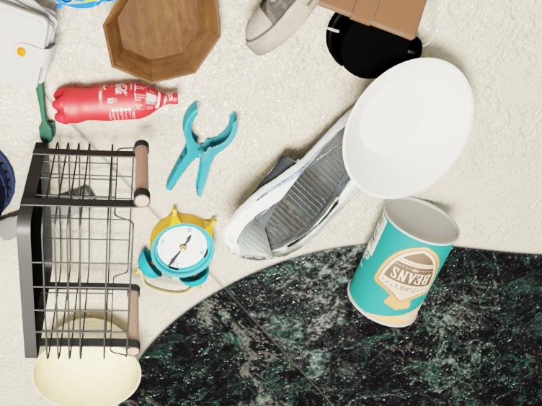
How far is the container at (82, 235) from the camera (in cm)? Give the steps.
Edge pixels: (79, 145), (79, 346)
Physical size across the line of sight ~ 23.4 cm
Size in the image = 346 - 145 = 201 px
Focal length ~ 660 px
Distance from the camera = focal length * physical size / size in the image = 660 * 23.4 / 201 = 76.8 cm
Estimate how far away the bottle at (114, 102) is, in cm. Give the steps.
Edge pixels: (51, 105), (177, 96)
Physical size across the line of sight ~ 14.4 cm
Size in the image = sqrt((177 - 51)**2 + (105 - 96)**2) = 126 px
Distance from the camera = focal length * physical size / size in the image = 660 * 14.4 / 126 = 75.4 cm
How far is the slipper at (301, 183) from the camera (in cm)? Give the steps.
Edge pixels: (350, 112), (223, 240)
Physical size across the line of sight ~ 22.6 cm
Size in the image = sqrt((350 - 223)**2 + (240 - 112)**2) = 180 px
Distance from the camera = focal length * physical size / size in the image = 660 * 22.6 / 180 = 82.9 cm
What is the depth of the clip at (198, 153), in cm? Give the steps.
Edge pixels: (194, 101), (171, 189)
Physical size across the line of sight ~ 11.2 cm
Size in the image = sqrt((194 - 171)**2 + (189 - 101)**2) = 91 px
Distance from the camera = focal length * physical size / size in the image = 660 * 11.2 / 91 = 81.2 cm
